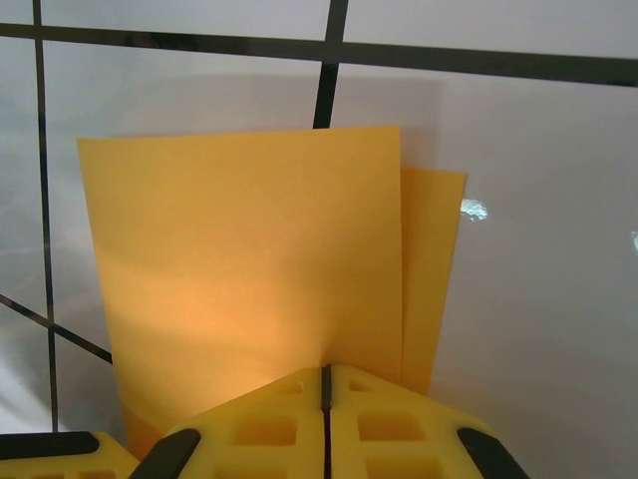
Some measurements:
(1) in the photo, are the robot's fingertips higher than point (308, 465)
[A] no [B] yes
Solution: [B]
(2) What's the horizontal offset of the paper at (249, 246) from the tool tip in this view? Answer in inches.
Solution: left: 0.7in
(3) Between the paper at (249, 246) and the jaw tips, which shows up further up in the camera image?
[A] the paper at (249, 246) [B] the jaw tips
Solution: [A]
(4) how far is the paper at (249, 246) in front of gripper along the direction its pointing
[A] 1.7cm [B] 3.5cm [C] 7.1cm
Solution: [A]
